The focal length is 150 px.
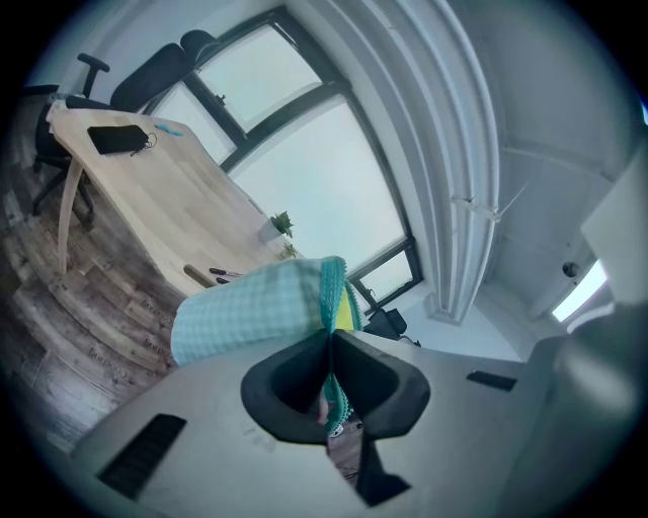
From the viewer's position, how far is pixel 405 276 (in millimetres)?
2064

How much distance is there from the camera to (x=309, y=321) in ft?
0.340

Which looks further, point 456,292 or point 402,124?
point 456,292

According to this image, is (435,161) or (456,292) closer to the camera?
(435,161)

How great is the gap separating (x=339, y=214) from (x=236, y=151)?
101.2 centimetres

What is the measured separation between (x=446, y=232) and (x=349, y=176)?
44.15 inches

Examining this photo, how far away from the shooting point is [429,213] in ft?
3.971

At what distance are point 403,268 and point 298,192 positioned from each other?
1.643m

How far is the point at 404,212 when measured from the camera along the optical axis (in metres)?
1.457

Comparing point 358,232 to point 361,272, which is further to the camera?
point 361,272

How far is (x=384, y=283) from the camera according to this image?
2.055 metres

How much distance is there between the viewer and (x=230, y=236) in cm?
50.4

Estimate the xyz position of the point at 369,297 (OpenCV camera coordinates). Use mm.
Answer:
(608, 582, 2105)

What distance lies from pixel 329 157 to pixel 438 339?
129.65 inches

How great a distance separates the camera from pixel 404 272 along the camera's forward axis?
6.612ft

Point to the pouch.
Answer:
[253,308]

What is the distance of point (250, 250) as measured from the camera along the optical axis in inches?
22.65

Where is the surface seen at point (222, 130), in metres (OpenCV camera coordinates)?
(-0.758, -0.929, 0.788)
